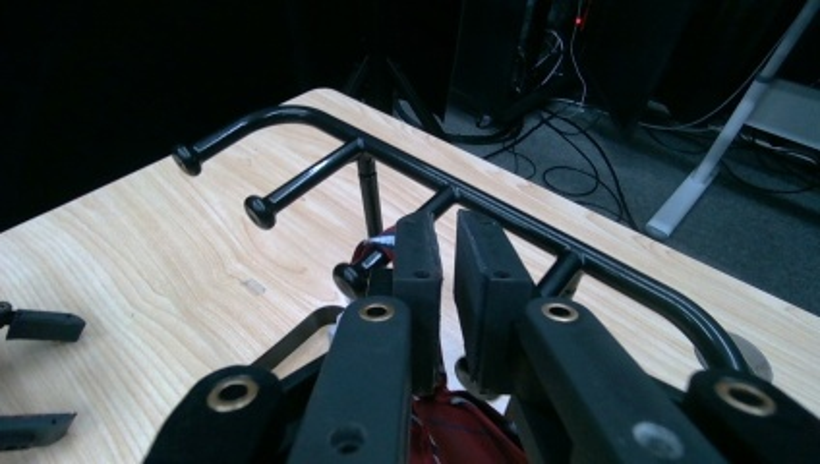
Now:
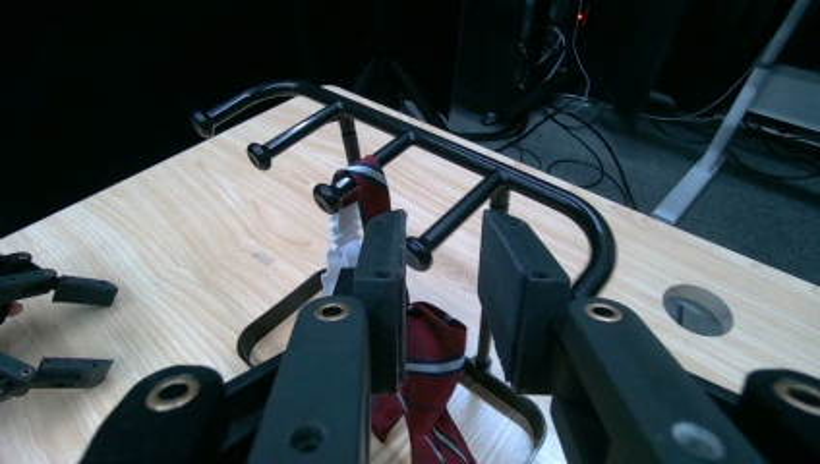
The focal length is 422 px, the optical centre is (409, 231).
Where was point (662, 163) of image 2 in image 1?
[656, 172]
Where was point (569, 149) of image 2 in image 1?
[564, 156]
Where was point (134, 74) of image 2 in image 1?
[114, 64]
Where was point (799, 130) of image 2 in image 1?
[791, 144]
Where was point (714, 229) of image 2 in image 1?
[708, 242]
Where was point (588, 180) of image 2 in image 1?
[584, 188]
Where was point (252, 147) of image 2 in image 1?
[251, 202]
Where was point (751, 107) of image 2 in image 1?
[747, 120]
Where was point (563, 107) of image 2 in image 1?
[559, 112]
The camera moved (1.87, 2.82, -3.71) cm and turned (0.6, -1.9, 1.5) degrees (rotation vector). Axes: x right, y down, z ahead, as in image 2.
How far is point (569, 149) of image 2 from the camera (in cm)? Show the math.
Same point in image 1: (564, 156)
Lens distortion: small
Without the rotation = (564, 156) rotated by (-0.6, 1.9, -1.5) degrees = (578, 155)
Disparity in x = 578 − 569 = 9 px, too small to triangulate
Estimated depth ≈ 160.4 cm
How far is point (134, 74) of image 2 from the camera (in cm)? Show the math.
Same point in image 1: (114, 64)
Lens distortion: small
Without the rotation = (114, 64) rotated by (-0.6, 1.9, -1.5) degrees = (131, 80)
Disparity in y = 80 − 74 = 6 px, too small to triangulate
Estimated depth ≈ 100.4 cm
